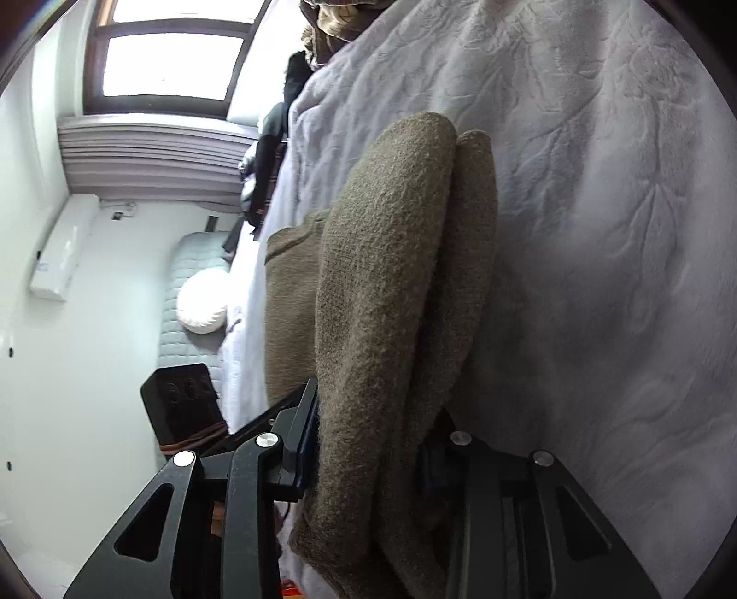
Operator: Checking: how far is the spot at <170, 372> from my camera right now?
Options: 6.0 centimetres | 21.2 centimetres | 11.3 centimetres
Robot: 21.2 centimetres
Operator: Checking: how far is the spot at <197, 345> from my camera right now?
Options: 278.8 centimetres | 138.0 centimetres
Robot: 138.0 centimetres
Operator: Checking: how far is the spot at <328, 426> from my camera right now?
Options: 5.1 centimetres | 7.6 centimetres
Robot: 7.6 centimetres
Operator: Checking: how far is the spot at <435, 373> from my camera right now?
Options: 39.8 centimetres | 3.8 centimetres | 18.2 centimetres | 8.3 centimetres
Robot: 8.3 centimetres
Operator: Checking: how far is the spot at <224, 118> from my camera right now?
Options: 224.2 centimetres | 552.0 centimetres | 351.8 centimetres | 142.8 centimetres
Robot: 142.8 centimetres
Operator: Checking: how far is the spot at <154, 120> from my camera right now?
Options: 55.4 centimetres | 113.3 centimetres
Robot: 113.3 centimetres
Operator: depth of the spot at <199, 431>
Options: 42.1 centimetres | 20.6 centimetres | 86.1 centimetres | 175.8 centimetres
Robot: 20.6 centimetres
Operator: Compute the norm of the vector from the spot at <170, 372> to the spot at <197, 345>.
Options: 66.7 centimetres | 96.1 centimetres | 138.3 centimetres | 46.4 centimetres
Robot: 138.3 centimetres
